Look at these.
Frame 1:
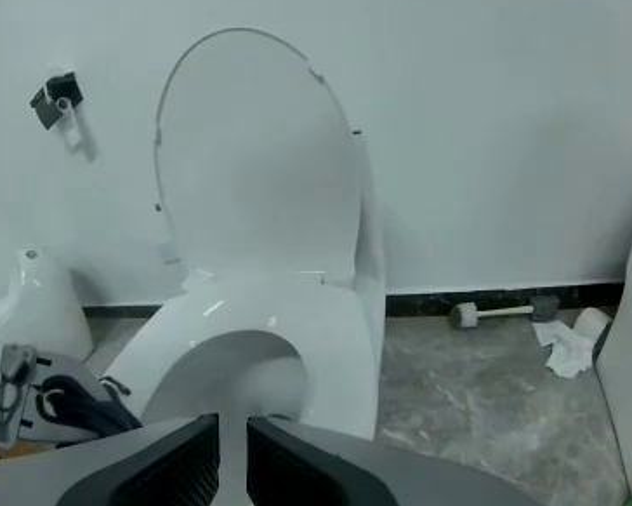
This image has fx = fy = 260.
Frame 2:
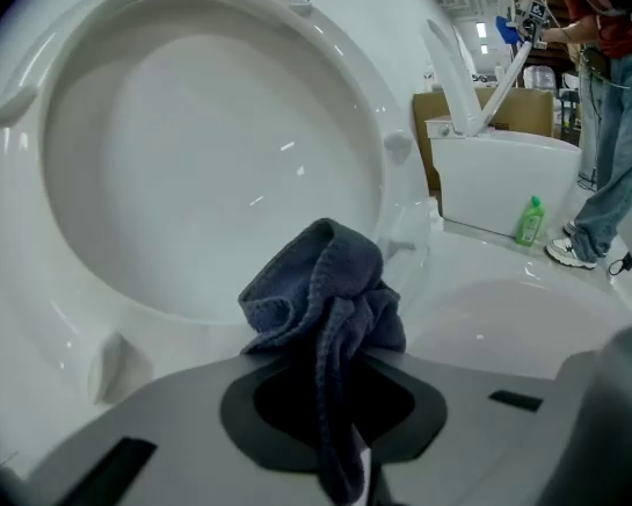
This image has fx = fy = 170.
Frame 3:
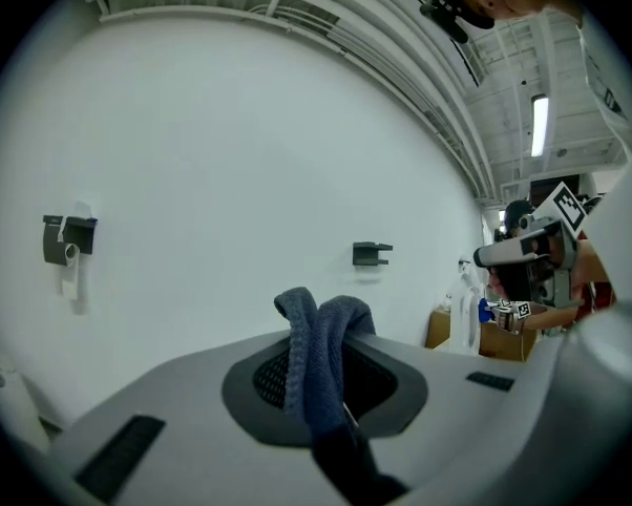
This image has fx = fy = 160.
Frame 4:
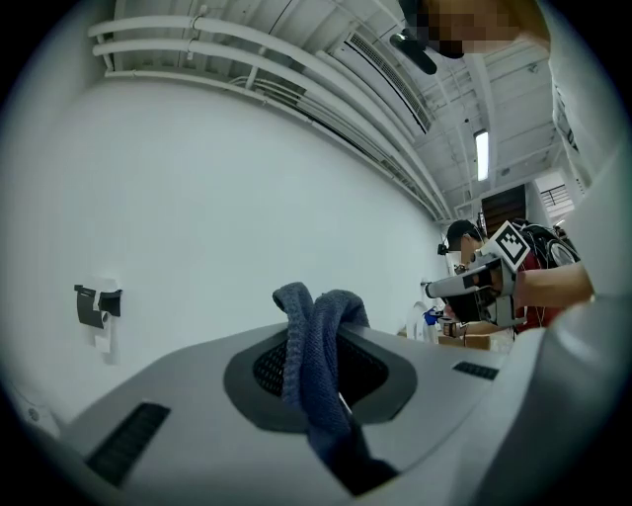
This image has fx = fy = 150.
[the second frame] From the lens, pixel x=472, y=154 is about 50 centimeters away.
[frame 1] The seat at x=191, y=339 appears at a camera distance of 35 centimeters.
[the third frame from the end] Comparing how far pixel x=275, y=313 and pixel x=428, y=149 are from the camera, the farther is pixel x=428, y=149.
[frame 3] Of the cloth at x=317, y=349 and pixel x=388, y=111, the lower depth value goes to the cloth at x=317, y=349.
